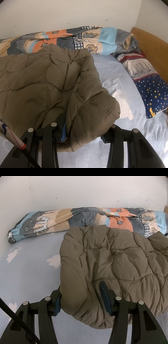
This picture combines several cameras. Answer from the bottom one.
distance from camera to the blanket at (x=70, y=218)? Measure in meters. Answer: about 0.473 meters
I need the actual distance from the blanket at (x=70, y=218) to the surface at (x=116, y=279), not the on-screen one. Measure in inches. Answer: about 19.1 inches
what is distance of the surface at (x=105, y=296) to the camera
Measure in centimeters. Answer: about 7.4 centimeters
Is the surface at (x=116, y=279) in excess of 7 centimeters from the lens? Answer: yes
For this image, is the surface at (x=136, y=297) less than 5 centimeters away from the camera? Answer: no
